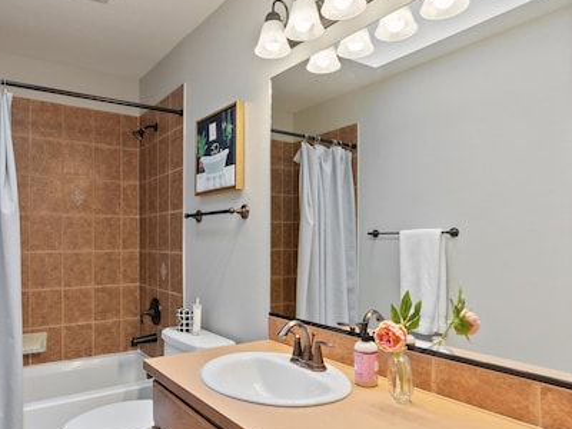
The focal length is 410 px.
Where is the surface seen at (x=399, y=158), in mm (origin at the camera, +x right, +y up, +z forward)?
(344, 173, 1353)

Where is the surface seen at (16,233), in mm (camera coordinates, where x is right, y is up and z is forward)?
(-1415, -99, 1943)

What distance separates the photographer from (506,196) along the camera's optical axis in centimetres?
109

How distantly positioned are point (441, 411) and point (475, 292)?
0.31 meters

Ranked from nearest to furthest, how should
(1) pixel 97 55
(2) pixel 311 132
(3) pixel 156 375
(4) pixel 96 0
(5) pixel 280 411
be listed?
(5) pixel 280 411 < (3) pixel 156 375 < (2) pixel 311 132 < (4) pixel 96 0 < (1) pixel 97 55

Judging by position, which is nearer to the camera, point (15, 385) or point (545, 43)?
point (545, 43)

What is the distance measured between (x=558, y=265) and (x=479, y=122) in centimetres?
40

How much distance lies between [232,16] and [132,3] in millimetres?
525

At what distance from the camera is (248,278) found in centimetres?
187

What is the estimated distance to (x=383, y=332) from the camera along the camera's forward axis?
3.50ft

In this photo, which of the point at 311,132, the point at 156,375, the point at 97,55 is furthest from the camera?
the point at 97,55

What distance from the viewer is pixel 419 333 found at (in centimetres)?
122

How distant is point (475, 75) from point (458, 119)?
11 cm

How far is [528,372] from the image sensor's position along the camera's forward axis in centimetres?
100

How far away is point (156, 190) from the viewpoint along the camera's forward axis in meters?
2.72

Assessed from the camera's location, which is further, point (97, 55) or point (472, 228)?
point (97, 55)

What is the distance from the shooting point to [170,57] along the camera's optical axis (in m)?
2.61

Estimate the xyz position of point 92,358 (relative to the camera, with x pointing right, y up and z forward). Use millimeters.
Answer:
(-1355, -1004, 2610)

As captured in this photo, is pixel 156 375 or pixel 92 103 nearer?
pixel 156 375

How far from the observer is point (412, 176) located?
131 cm

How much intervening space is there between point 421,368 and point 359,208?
549 mm

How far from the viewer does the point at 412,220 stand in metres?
1.30

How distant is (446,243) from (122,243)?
93.4 inches
